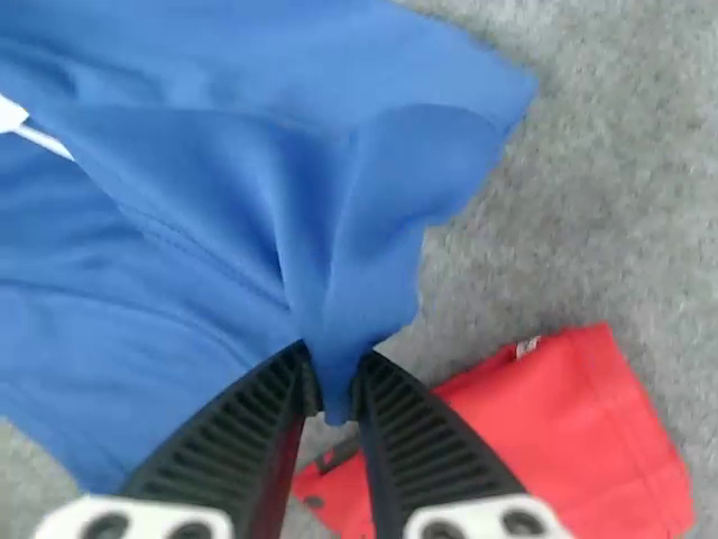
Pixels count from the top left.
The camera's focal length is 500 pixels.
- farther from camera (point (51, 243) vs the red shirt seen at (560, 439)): The red shirt seen at (560, 439).
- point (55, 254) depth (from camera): 195 millimeters.
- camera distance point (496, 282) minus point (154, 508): 169 millimeters.
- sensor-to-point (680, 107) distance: 230 millimeters.
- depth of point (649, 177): 237 millimeters.
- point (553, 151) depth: 227 millimeters.
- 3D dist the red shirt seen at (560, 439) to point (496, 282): 81 millimeters.
